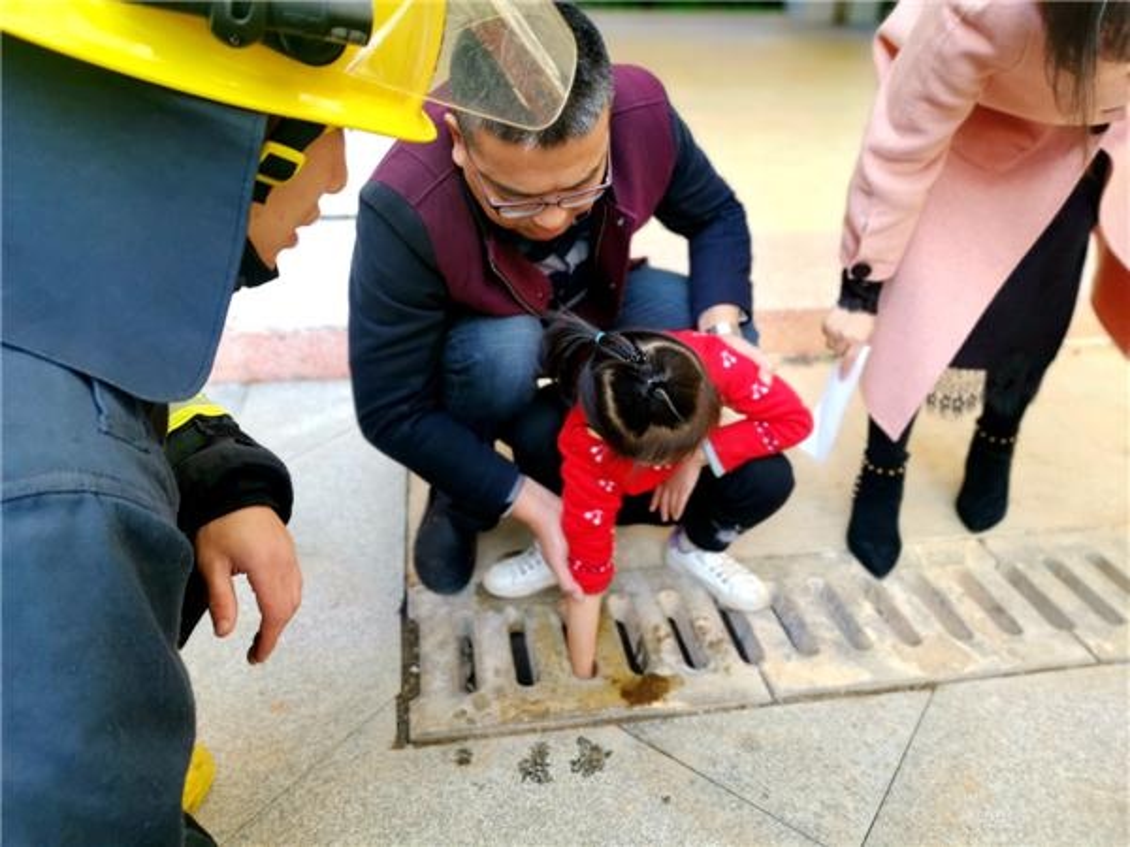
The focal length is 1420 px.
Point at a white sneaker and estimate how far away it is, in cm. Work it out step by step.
Location: (720, 576)
Edge pixels: (667, 546), (767, 605)
Apparent size = √((767 - 667)² + (605 - 546)²) = 116 px
Physical size ≈ 19.0 cm
Distance from the camera = focal length × physical size / apparent size = 1420 × 19.0 / 116 = 232.6 cm
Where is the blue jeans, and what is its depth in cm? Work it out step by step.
Location: (515, 349)
Edge pixels: (443, 390), (688, 288)
Apparent size = √((688 - 443)² + (390 - 288)²) = 265 px
Physical size ≈ 41.2 cm
Distance from the camera = focal length × physical size / apparent size = 1420 × 41.2 / 265 = 220.8 cm
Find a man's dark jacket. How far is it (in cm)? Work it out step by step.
Location: (492, 273)
Edge pixels: (353, 379), (699, 149)
Apparent size = √((699 - 353)² + (379 - 149)²) = 415 px
Physical size ≈ 62.3 cm
Distance from the camera = focal length × physical size / apparent size = 1420 × 62.3 / 415 = 213.2 cm
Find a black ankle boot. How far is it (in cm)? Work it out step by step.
Location: (876, 516)
Edge pixels: (872, 575), (880, 465)
Apparent size = √((880 - 872)² + (575 - 465)²) = 110 px
Physical size ≈ 18.7 cm
Distance from the camera = focal length × physical size / apparent size = 1420 × 18.7 / 110 = 241.4 cm
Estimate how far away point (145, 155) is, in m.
1.392
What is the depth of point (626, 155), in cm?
211.6
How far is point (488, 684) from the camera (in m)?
2.164
